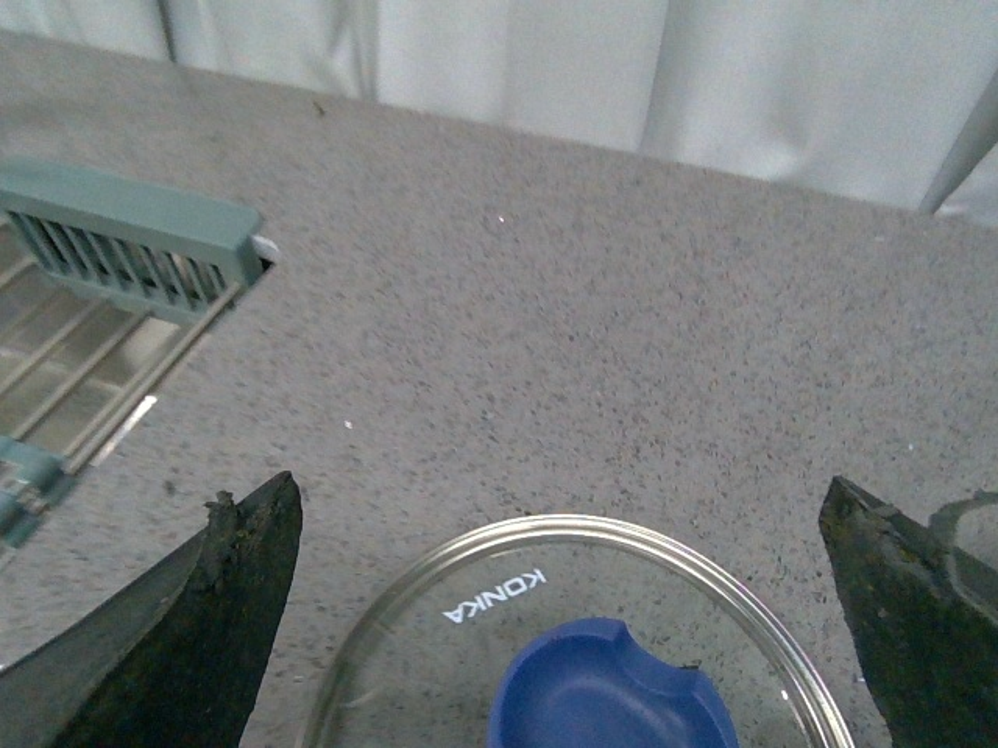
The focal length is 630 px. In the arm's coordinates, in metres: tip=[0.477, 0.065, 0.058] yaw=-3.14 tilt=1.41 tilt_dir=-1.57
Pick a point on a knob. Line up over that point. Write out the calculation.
Knob: at (608, 692)
Going straight down, the gripper lands at: (535, 690)
Offset right in the image ≈ 0.018 m
Offset up in the image ≈ 0.001 m
Image right, in the arm's axes = (cos(yaw), sin(yaw)) = (cos(-3.14), sin(-3.14)) = (-1.000, -0.002)
Image up, in the arm's axes = (-sin(yaw), cos(yaw)) = (0.002, -1.000)
Move = offset right · image right + offset up · image up = 0.018 · (-1.000, -0.002) + 0.001 · (0.002, -1.000) = (-0.018, -0.001) m
Target = tip + move = (0.477, 0.065) + (-0.018, -0.001) = (0.459, 0.064) m
Length of the move = √((-0.018)² + (-0.001)²) = 0.018 m
Lined up before moving (within 0.02 m)? 0.018 < 0.02, so yes
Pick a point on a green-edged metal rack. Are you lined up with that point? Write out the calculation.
Green-edged metal rack: at (109, 312)
Going straight down, the gripper lands at: (535, 690)
Offset right in the image ≈ -0.257 m
Offset up in the image ≈ 0.266 m
Image right, in the arm's axes = (cos(yaw), sin(yaw)) = (cos(-3.14), sin(-3.14)) = (-1.000, -0.002)
Image up, in the arm's axes = (-sin(yaw), cos(yaw)) = (0.002, -1.000)
Move = offset right · image right + offset up · image up = -0.257 · (-1.000, -0.002) + 0.266 · (0.002, -1.000) = (0.258, -0.265) m
Target = tip + move = (0.477, 0.065) + (0.258, -0.265) = (0.735, -0.200) m
Length of the move = √(0.258² + (-0.265)²) = 0.370 m
Lined up (within 0.02 m)? 0.370 ≥ 0.02, so no
